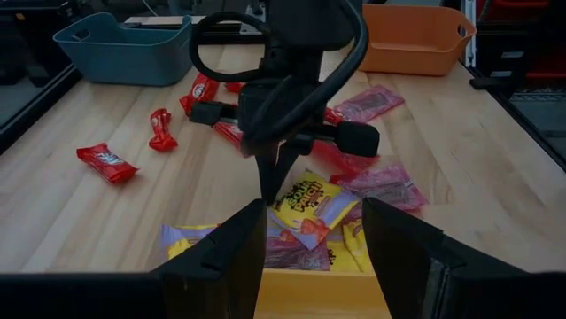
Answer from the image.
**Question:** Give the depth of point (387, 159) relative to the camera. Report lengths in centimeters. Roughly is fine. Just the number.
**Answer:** 36

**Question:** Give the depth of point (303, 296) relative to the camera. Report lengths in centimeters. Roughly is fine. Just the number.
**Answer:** 22

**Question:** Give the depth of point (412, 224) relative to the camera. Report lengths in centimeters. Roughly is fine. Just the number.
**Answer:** 8

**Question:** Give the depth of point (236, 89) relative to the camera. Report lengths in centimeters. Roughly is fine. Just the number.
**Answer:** 48

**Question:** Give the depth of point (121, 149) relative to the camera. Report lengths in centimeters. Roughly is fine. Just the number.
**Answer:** 39

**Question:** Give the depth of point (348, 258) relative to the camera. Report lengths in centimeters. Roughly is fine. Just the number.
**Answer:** 26

